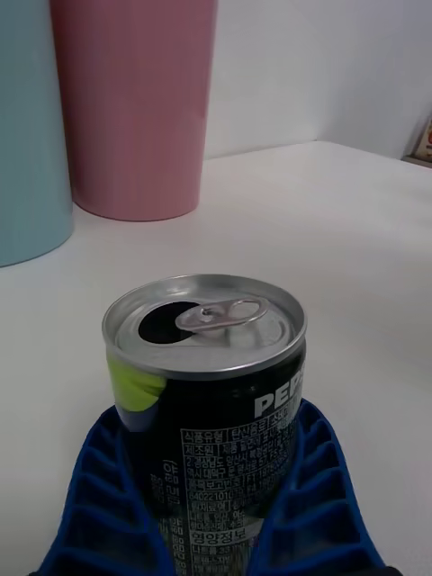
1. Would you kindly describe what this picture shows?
An opened black Pepsi can with Korean text sits between blue gripper fingers on a white surface, with a pink and a light blue rounded container behind it.
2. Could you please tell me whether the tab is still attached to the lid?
Yes, the pull tab is still attached to the lid.
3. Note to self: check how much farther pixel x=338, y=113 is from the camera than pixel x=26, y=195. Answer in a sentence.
Pixel x=338, y=113 is farther from the camera than pixel x=26, y=195 by 55.2 centimeters.
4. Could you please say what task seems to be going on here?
The gripper seems to be grasping a drink can, or positioned around it to pick it up or set it down.
